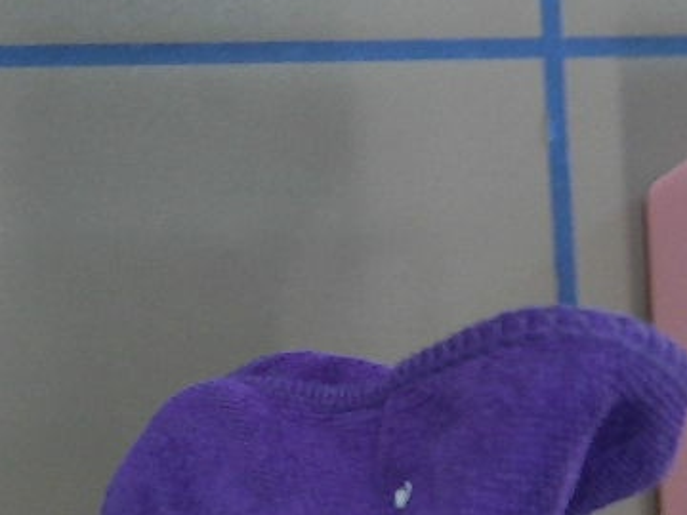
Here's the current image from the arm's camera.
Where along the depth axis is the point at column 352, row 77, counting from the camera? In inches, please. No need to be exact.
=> about 16 in
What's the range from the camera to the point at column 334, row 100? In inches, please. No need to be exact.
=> about 16 in
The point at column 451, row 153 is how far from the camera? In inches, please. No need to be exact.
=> about 16 in
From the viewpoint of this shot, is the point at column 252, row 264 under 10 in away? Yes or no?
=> no
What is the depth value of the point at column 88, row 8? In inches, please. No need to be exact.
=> about 16 in
